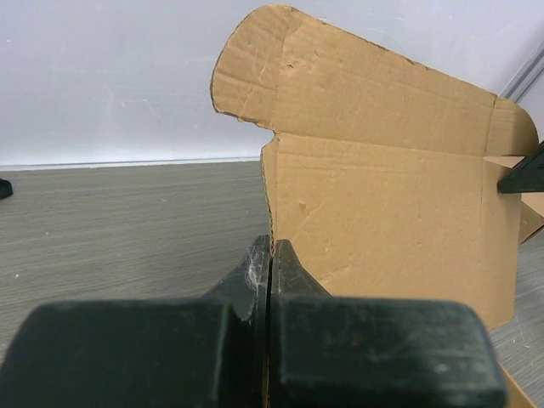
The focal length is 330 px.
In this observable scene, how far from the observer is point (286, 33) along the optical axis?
0.16m

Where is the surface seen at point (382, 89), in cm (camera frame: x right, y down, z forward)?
(6.9, -7.3, 21.0)

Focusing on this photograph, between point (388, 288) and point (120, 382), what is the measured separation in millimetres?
223

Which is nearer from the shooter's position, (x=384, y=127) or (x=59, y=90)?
(x=384, y=127)

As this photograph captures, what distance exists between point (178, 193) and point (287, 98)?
312mm

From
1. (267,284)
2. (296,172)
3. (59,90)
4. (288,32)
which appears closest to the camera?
(267,284)

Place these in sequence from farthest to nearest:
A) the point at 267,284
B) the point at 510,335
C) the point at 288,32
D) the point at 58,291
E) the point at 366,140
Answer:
the point at 510,335
the point at 58,291
the point at 366,140
the point at 288,32
the point at 267,284

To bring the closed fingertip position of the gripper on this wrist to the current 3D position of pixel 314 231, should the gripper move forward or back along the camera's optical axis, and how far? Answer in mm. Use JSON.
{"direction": "forward", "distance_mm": 40}

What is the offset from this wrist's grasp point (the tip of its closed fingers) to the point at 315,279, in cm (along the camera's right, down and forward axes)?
(2.7, 2.5, 4.1)

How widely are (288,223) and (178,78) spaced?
0.33 meters

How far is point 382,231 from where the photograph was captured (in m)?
0.22

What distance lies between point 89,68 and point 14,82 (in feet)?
0.26

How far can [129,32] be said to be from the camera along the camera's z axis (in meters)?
0.37

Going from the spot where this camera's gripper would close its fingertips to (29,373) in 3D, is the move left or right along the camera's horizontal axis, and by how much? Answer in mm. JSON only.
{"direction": "left", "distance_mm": 20}

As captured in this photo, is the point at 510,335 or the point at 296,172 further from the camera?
the point at 510,335

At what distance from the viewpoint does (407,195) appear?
23.9 centimetres

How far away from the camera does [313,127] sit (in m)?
0.18

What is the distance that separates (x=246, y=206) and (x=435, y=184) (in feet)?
0.86

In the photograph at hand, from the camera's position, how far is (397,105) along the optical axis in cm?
22.1

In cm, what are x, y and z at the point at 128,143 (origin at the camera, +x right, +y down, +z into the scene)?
(-20.2, -8.7, 46.6)

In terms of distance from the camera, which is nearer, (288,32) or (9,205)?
(288,32)

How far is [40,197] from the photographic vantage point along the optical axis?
38.5 centimetres

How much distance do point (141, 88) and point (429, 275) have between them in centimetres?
38.6

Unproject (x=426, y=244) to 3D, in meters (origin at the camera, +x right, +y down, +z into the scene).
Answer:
(0.118, 0.030, 0.254)

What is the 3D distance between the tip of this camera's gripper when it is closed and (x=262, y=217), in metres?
0.31

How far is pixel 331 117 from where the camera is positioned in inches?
7.52

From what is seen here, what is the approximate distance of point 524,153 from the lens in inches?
12.59
